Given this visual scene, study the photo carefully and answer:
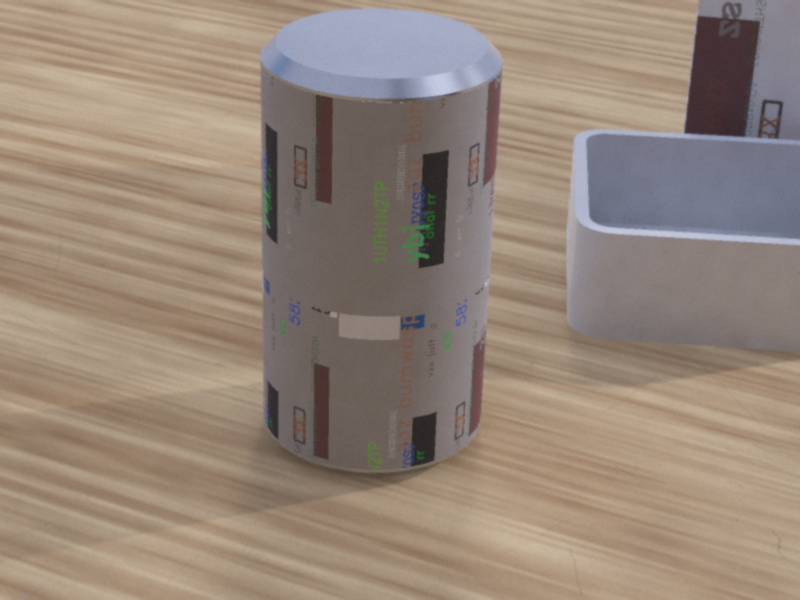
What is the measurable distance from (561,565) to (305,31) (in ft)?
0.53

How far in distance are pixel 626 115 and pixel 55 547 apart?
386 millimetres

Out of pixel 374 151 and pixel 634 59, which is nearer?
pixel 374 151

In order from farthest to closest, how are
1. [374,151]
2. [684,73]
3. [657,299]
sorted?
[684,73] > [657,299] > [374,151]

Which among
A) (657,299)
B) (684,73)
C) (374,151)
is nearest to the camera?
(374,151)

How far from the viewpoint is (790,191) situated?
2.085ft

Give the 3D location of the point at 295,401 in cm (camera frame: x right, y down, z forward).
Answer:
(-3.0, 2.9, 48.6)

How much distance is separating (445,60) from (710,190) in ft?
0.71

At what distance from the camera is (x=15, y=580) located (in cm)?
44.5

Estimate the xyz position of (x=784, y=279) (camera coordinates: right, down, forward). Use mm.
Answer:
(126, -7, 556)

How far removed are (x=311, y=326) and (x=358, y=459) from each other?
0.04 meters

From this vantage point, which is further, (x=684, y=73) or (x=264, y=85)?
(x=684, y=73)

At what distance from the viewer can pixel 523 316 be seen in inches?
23.00

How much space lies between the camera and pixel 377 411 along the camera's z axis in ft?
1.57

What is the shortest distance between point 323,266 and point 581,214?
13.4 centimetres

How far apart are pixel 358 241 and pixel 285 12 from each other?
1.447ft

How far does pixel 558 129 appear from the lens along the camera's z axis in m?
0.74

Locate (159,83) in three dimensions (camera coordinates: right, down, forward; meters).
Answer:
(-0.110, -0.099, 0.775)

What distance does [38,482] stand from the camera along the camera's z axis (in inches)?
19.11

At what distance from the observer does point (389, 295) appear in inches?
18.17

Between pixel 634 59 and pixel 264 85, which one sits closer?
pixel 264 85

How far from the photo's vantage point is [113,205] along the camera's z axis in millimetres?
655

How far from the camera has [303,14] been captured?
2.855ft
